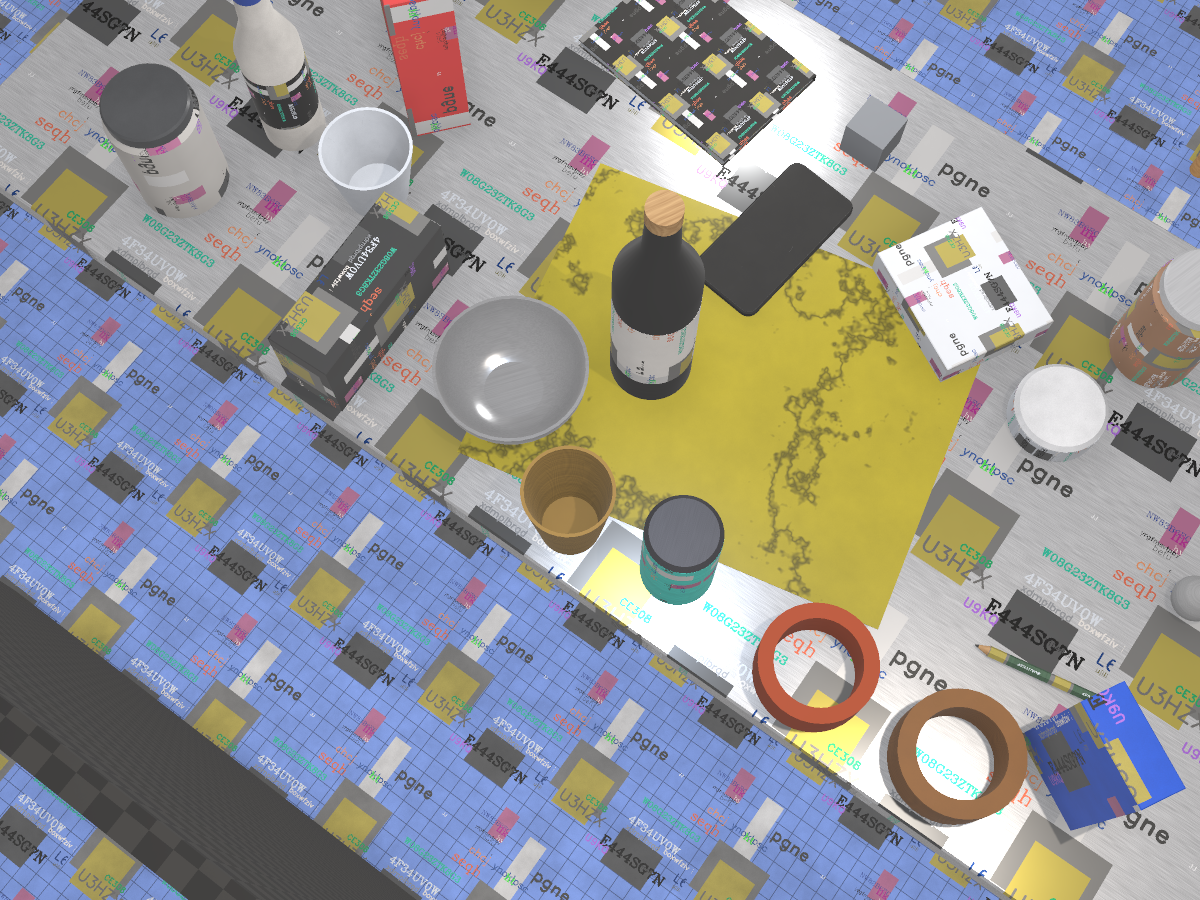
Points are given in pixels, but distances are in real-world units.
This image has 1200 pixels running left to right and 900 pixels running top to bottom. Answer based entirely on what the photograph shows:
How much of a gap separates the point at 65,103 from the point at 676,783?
1.182 metres

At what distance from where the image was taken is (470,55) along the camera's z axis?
59.47 inches

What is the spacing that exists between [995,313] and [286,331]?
0.641 meters

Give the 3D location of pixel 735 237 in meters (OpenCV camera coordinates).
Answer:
(0.129, -0.202, 1.436)

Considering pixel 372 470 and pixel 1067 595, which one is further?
pixel 372 470

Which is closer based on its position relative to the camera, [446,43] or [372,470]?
[446,43]

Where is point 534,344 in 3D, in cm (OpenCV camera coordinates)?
(-6.1, -9.8, 139.5)

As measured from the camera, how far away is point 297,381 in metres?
1.389

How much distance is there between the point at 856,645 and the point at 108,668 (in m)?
1.095

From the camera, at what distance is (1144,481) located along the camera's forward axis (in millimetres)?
1367

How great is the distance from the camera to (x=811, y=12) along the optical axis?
8.169ft

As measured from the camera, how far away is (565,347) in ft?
4.521

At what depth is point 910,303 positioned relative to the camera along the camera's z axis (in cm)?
138.9

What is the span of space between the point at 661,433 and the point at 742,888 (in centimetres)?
90.7

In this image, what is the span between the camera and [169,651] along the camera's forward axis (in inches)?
84.33

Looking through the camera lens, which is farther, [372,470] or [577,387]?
[372,470]

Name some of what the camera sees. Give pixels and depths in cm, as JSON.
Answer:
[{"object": "pencil", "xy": [1036, 672], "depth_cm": 130.1}, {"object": "box", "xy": [361, 301], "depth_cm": 132.3}]

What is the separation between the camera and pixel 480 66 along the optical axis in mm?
1507
